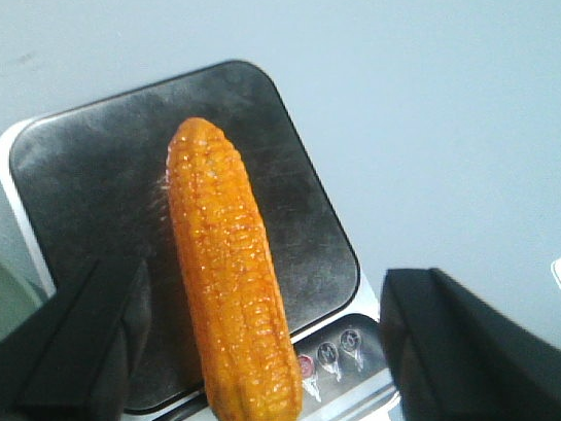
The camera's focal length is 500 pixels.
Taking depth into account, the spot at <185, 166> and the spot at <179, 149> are 0.3 in apart.
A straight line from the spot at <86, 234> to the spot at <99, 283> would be 5.4 in long.
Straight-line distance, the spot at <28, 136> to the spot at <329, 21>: 8.1 in.
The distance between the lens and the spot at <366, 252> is 12.1 in.
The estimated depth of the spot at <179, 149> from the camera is 8.4 in.
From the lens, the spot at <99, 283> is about 3.9 in away.
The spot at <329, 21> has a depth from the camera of 13.2 in.
